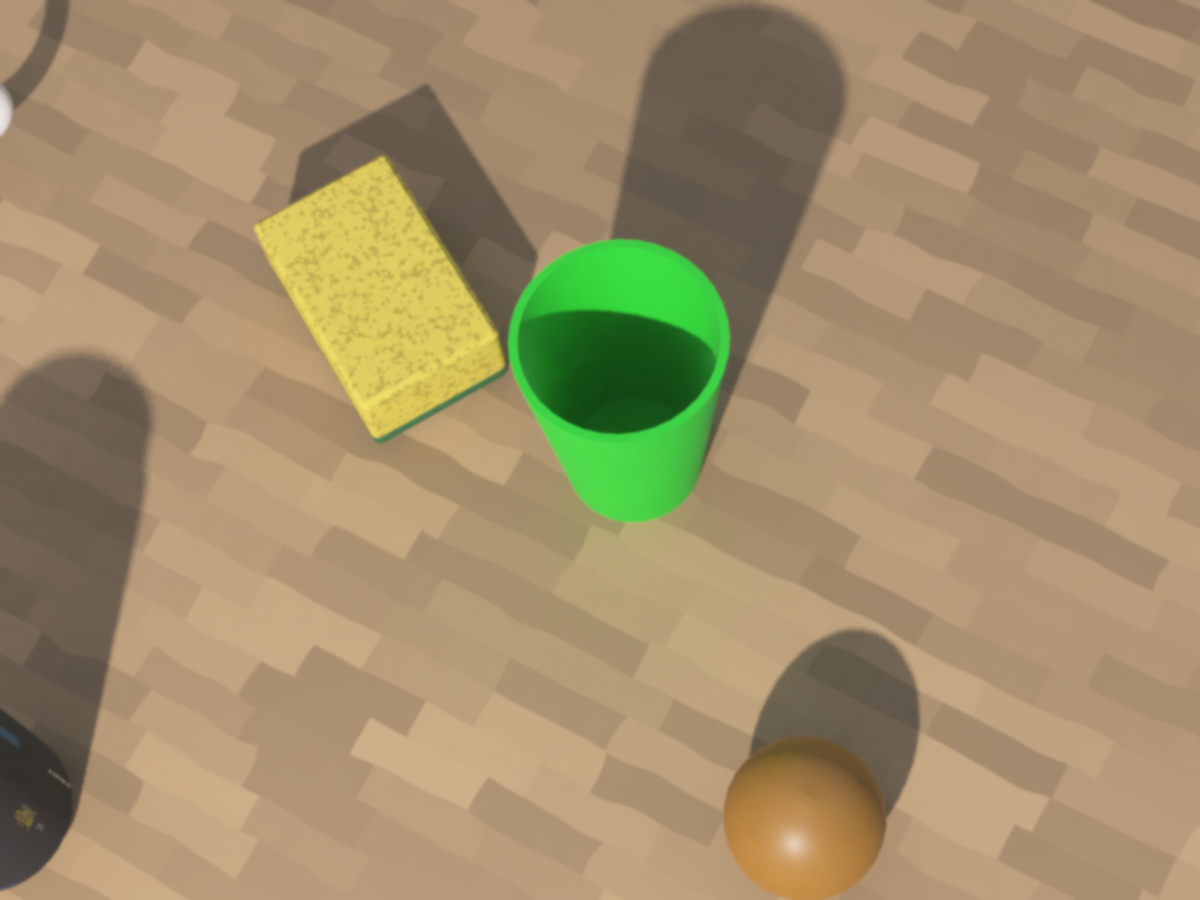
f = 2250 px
estimated depth of the sponge at pixel (382, 298) = 85.0 centimeters
estimated depth of the cup at pixel (622, 372) = 84.9 centimeters
estimated depth of the ball at pixel (804, 818) = 75.5 centimeters
